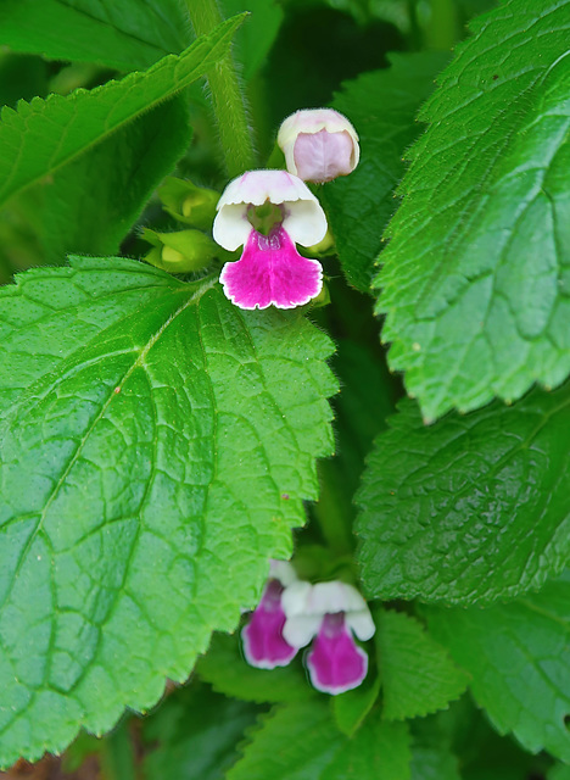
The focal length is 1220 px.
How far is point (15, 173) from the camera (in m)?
0.257
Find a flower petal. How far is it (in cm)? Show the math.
Position in the image: (274, 193)
Endpoints: (217, 207), (322, 209)
Span in pixels = sqrt((322 - 217)**2 + (209 - 207)**2) = 105 px
Actual span ~ 2.0 cm
Distance from the camera = focal length * actual span / span in pixels = 1220 * 2.0 / 105 = 23.2 cm
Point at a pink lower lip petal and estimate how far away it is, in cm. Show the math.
Position in the image: (272, 273)
Endpoints: (221, 274), (322, 273)
Span in pixels = sqrt((322 - 221)**2 + (274 - 273)**2) = 101 px
Actual span ~ 1.9 cm
Distance from the camera = focal length * actual span / span in pixels = 1220 * 1.9 / 101 = 23.0 cm
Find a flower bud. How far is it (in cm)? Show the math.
Position in the image: (319, 144)
Endpoints: (279, 128), (357, 160)
Span in pixels = sqrt((357 - 279)**2 + (160 - 128)**2) = 84 px
Actual span ~ 1.6 cm
Distance from the camera = focal length * actual span / span in pixels = 1220 * 1.6 / 84 = 23.2 cm
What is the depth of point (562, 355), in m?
0.188
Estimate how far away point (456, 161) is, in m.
0.217
